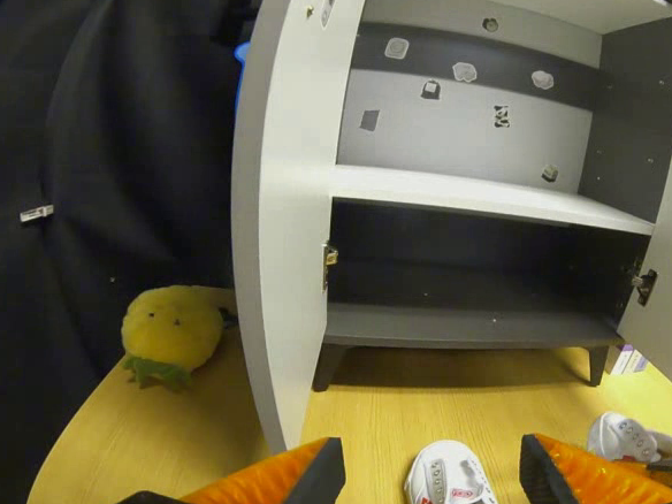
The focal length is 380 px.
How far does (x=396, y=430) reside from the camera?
437 mm

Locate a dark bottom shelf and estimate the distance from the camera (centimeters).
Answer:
[465,325], 48.6 centimeters

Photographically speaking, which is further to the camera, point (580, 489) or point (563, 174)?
point (563, 174)

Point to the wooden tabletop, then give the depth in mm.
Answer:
[384, 427], 444 mm

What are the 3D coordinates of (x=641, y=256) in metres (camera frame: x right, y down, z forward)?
(0.444, 0.000, 0.405)

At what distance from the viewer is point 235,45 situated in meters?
0.66

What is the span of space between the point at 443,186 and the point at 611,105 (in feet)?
1.39

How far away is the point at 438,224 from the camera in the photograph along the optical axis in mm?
677

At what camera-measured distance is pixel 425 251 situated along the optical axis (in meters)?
0.70

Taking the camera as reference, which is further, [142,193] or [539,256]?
[142,193]

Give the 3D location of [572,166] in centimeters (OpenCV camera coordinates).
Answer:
(46.5, -21.0, 61.5)

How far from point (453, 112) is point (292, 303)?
21.18 inches

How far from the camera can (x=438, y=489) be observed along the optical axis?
306 mm

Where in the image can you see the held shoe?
(628, 435)

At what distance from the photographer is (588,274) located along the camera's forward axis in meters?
0.55

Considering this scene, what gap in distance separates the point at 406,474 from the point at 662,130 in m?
0.67

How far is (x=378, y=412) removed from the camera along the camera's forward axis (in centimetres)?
47.5

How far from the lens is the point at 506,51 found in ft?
1.82

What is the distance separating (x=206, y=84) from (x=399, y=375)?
756 millimetres

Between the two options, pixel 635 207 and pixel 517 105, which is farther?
pixel 517 105
